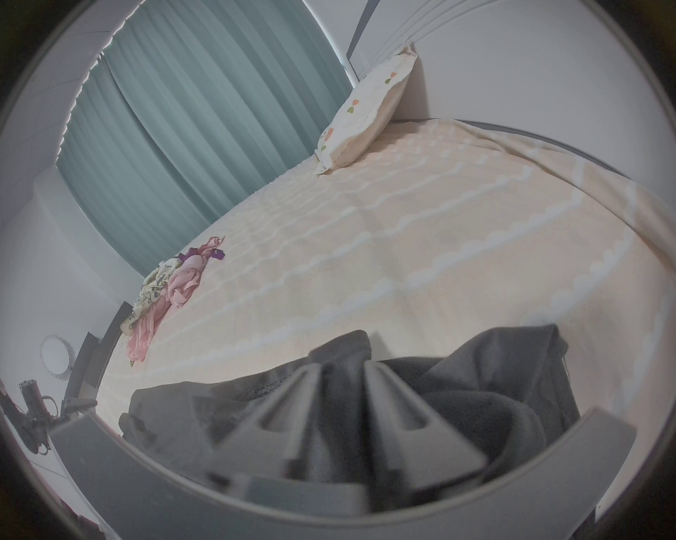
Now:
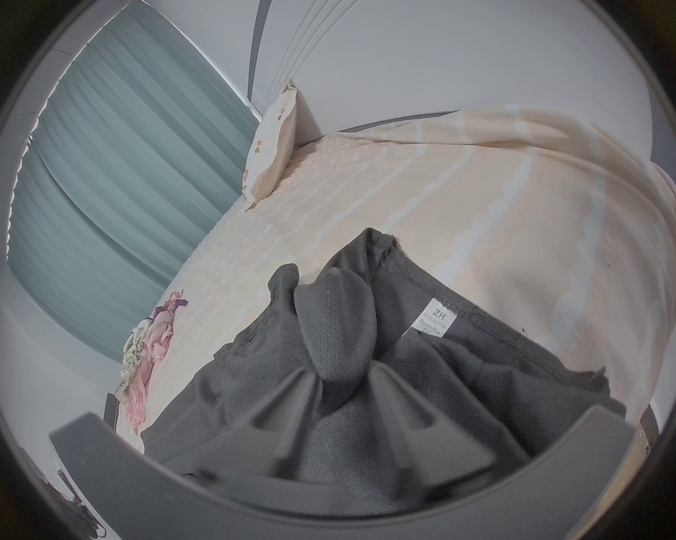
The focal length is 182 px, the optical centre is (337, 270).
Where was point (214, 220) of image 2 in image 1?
[278, 173]
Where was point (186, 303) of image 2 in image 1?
[222, 256]
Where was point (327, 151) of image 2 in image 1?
[436, 138]
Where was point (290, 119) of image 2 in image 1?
[399, 86]
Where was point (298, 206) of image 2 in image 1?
[395, 195]
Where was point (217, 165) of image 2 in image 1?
[295, 117]
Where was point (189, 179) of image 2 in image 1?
[262, 124]
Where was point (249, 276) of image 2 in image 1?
[309, 272]
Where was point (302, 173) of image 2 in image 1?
[399, 154]
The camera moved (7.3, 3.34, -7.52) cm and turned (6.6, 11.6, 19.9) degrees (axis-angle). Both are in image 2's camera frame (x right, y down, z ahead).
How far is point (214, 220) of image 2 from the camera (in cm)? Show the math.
Same point in image 1: (278, 173)
Lens distortion: too large to triangulate
Estimated depth ≈ 132.9 cm
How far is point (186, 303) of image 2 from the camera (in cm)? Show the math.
Same point in image 1: (222, 256)
Lens distortion: too large to triangulate
Estimated depth ≈ 44.0 cm
